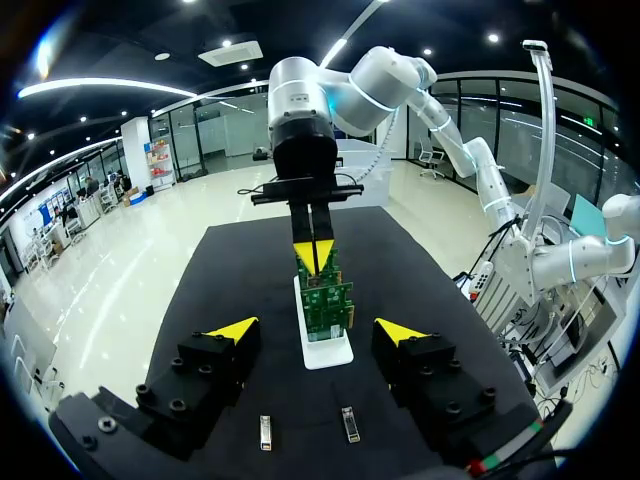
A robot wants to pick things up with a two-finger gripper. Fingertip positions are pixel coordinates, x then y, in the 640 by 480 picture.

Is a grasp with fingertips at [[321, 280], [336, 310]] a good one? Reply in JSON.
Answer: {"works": true}

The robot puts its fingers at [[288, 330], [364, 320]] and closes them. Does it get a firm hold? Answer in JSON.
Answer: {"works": false, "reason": "misses"}

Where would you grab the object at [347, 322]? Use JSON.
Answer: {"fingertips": [[293, 298], [358, 293]]}

